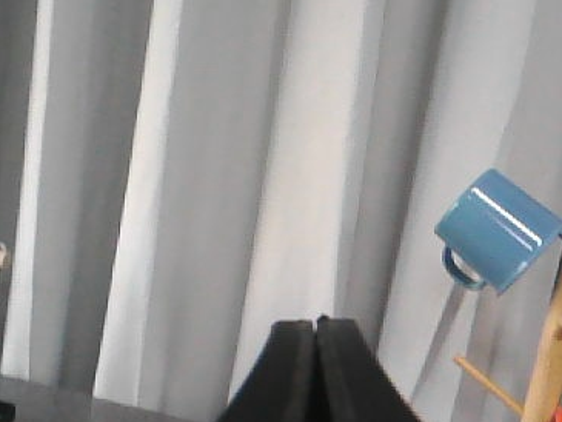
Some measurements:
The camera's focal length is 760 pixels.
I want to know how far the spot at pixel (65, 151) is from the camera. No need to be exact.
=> 74 centimetres.
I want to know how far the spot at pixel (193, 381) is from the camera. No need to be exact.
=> 78 centimetres.
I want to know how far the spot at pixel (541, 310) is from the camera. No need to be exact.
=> 66 centimetres.
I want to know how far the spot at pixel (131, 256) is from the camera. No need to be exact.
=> 73 centimetres.
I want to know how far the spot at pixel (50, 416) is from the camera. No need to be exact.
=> 72 centimetres.
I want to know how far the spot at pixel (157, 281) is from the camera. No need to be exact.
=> 73 centimetres.
